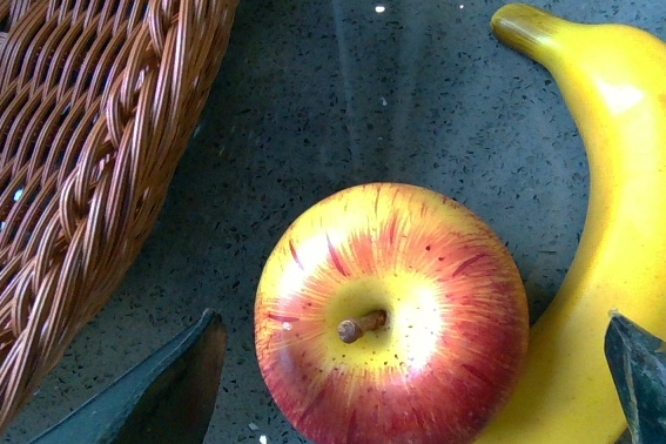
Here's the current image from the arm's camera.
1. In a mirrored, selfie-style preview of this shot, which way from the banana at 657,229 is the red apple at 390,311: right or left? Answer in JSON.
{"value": "right"}
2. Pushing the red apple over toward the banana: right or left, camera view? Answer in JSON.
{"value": "right"}
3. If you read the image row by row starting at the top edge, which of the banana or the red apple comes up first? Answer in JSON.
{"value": "the banana"}
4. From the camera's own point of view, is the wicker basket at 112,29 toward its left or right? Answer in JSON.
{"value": "left"}
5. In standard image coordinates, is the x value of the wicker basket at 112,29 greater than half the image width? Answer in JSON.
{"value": "no"}
